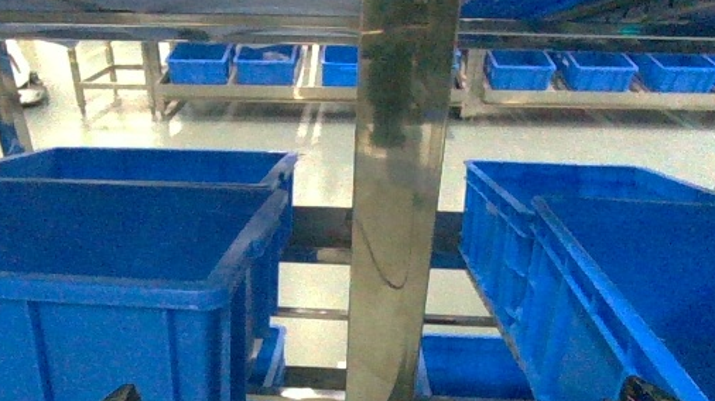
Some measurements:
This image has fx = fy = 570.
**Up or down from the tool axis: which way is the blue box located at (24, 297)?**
Down.

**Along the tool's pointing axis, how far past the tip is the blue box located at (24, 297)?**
246 mm.

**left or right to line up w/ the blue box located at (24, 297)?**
Left.

